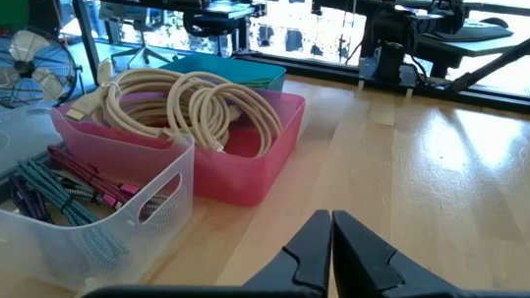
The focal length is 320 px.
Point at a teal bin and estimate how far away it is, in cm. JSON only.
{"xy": [255, 71], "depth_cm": 57.7}
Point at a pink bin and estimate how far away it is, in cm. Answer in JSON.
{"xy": [233, 176], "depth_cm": 31.9}
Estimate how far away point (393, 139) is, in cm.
51.3
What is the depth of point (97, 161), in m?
0.34
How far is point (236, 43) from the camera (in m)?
2.22
